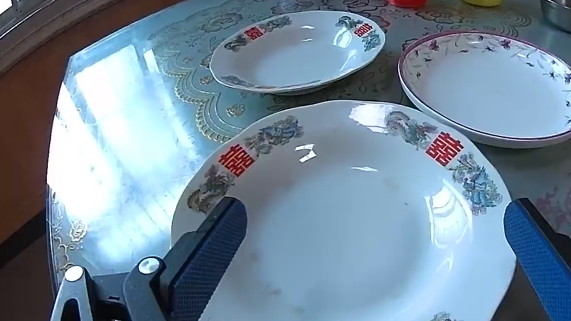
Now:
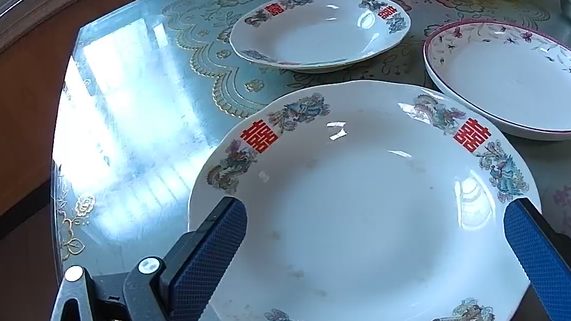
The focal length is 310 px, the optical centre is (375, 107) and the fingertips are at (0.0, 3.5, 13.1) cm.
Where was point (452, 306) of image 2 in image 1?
out of view
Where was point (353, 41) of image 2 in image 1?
[329, 61]
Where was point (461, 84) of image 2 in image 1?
[436, 98]
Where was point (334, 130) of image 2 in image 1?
[302, 153]
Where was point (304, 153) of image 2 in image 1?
[280, 175]
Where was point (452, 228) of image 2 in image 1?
[426, 244]
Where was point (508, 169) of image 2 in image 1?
[481, 181]
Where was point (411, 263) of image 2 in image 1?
[385, 279]
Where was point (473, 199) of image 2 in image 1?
[447, 214]
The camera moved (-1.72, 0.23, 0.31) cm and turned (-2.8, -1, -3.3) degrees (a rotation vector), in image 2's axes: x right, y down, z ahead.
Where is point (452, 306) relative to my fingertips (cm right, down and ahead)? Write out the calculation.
In image 1: out of view, so can't triangulate
Estimated depth ≈ 12.4 cm
Right of the camera ≈ 3.7 cm
Down from the camera ≈ 9.6 cm
Offset = (right, down, depth) - fingertips = (3.7, 9.6, 12.4) - (0.0, 3.5, 13.1) = (3.7, 6.1, -0.7) cm
Would the fingertips close on that exact spot? no
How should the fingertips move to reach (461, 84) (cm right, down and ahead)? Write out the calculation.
In image 1: (436, 98)
Lens distortion: too large to triangulate
Estimated depth ≈ 30.1 cm
Right of the camera ≈ 8.6 cm
Down from the camera ≈ -2.3 cm
Offset = (right, down, depth) - fingertips = (8.6, -2.3, 30.1) - (0.0, 3.5, 13.1) = (8.6, -5.8, 17.0) cm
Would the fingertips close on that exact spot? no
